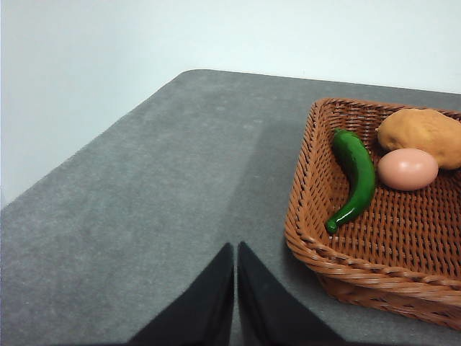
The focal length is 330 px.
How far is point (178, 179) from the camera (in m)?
0.366
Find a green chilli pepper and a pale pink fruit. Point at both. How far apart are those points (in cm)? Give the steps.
Green chilli pepper: pixel (356, 176), depth ≈ 32.6 cm
Pale pink fruit: pixel (407, 169), depth ≈ 32.4 cm
Offset in the image plane ≈ 4.9 cm
Depth offset = 32.6 - 32.4 = 0.2 cm
Distance = √(offset in the image plane² + depth offset²) = √(4.9² + 0.2²) = 4.9 cm
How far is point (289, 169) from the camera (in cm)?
39.3
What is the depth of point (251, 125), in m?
0.495
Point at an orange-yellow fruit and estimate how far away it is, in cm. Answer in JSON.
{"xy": [421, 132], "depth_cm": 35.1}
